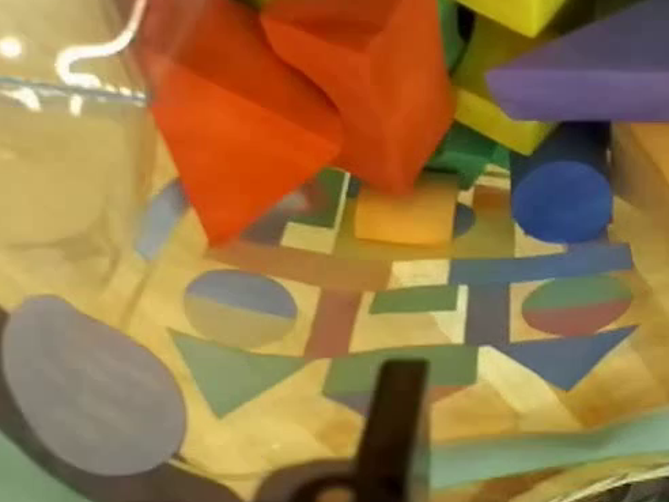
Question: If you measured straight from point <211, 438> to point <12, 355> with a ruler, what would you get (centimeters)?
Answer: 5.8 centimeters

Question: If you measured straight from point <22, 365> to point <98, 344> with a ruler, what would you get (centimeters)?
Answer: 2.6 centimeters

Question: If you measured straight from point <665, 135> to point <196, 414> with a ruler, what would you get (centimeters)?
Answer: 17.2 centimeters

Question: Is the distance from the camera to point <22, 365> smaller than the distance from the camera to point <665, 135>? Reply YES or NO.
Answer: YES

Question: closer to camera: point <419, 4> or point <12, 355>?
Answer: Point <12, 355>

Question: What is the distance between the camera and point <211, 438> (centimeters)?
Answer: 28.4 centimeters

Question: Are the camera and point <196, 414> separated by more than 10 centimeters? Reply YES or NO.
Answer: YES

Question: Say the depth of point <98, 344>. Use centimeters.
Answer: 27.9 centimeters

